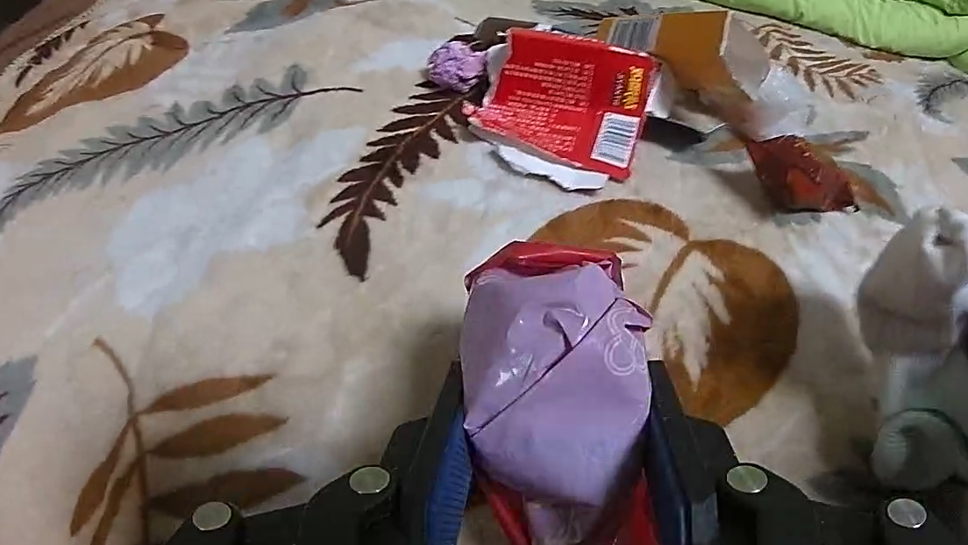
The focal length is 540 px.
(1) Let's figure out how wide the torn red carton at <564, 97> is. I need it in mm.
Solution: 80 mm wide.
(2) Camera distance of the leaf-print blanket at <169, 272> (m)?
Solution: Estimated at 0.167 m.
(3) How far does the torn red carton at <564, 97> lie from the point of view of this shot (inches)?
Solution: Maybe 10.9 in.
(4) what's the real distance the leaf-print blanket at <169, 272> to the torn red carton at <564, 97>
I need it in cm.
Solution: 20.6 cm
